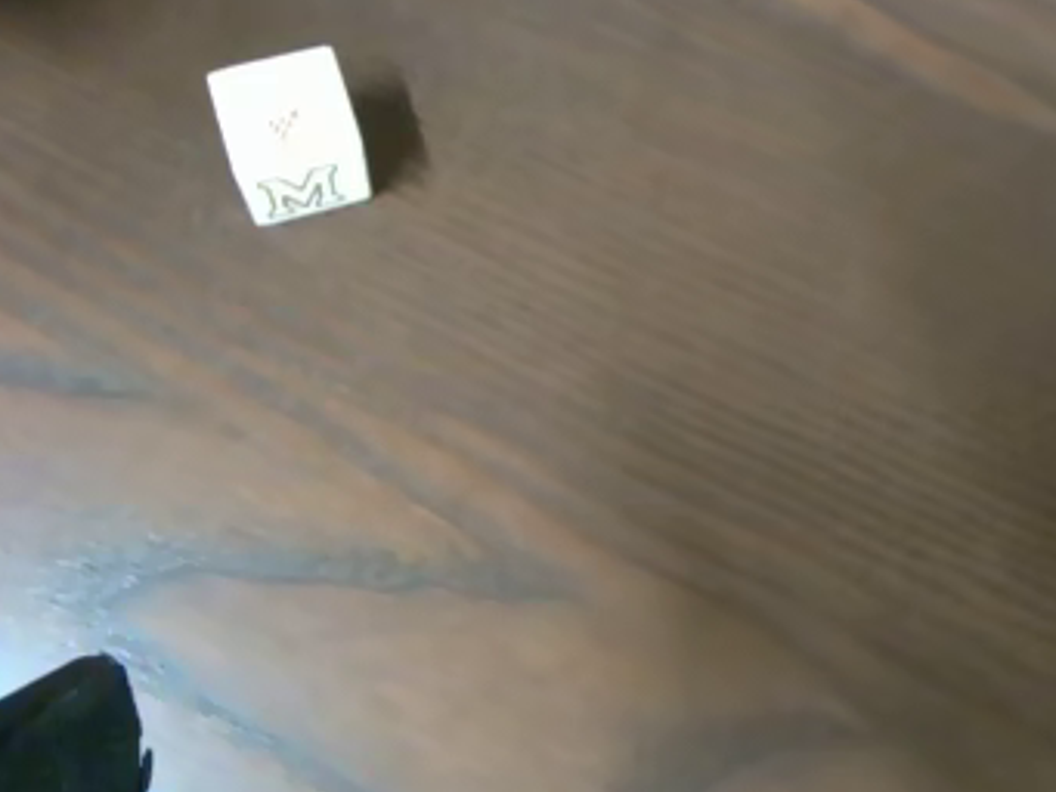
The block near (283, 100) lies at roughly 23.9 cm from the camera.
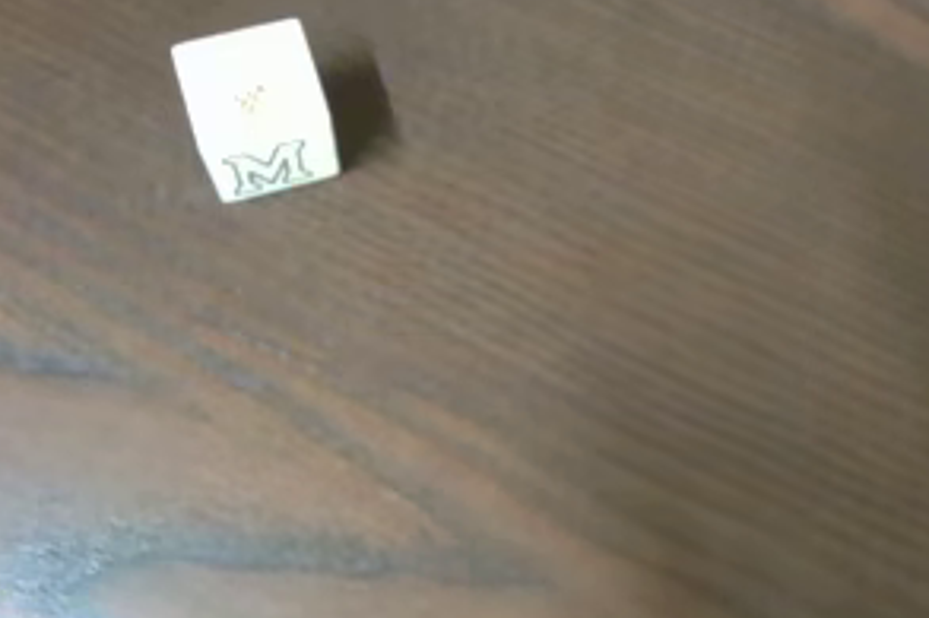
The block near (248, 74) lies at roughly 23.9 cm from the camera.
